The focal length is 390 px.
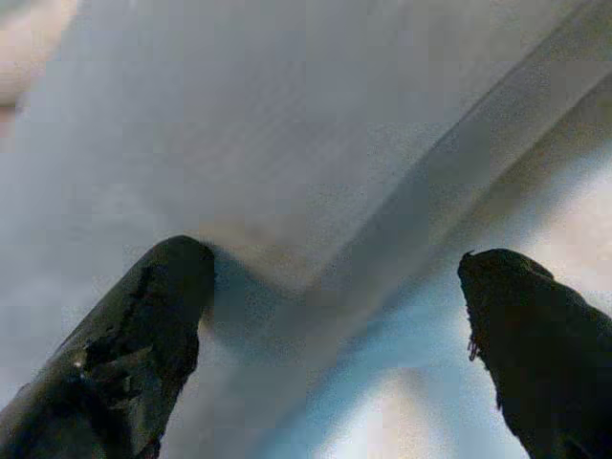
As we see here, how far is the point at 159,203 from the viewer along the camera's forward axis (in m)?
0.10

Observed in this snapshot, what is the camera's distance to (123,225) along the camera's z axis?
10.9 cm

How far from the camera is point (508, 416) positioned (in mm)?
78

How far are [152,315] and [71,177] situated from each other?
0.07 meters

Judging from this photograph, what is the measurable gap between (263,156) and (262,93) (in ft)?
0.05

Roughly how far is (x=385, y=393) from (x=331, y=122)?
11.5 centimetres

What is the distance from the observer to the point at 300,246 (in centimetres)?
9.6

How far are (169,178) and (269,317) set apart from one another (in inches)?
1.79

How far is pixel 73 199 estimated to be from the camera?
0.12 meters

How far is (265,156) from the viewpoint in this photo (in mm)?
96

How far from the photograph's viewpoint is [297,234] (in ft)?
0.31

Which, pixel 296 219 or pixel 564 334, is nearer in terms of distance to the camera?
pixel 564 334

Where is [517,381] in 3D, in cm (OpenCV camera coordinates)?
(4.1, 3.0, 7.5)

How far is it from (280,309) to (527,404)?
0.06 m

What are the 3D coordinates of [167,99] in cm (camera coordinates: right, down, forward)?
(-3.8, -3.4, 10.5)

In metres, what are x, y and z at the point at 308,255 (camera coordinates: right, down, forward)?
(0.000, 0.007, 0.097)

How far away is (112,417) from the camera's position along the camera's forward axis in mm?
58

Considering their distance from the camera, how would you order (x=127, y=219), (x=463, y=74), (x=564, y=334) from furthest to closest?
(x=127, y=219) > (x=463, y=74) > (x=564, y=334)

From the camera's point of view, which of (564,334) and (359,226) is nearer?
(564,334)

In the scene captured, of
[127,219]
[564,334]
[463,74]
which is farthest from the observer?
[127,219]

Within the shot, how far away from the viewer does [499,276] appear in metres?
0.09

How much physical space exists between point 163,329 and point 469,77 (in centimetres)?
8.3

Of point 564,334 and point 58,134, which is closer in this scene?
point 564,334
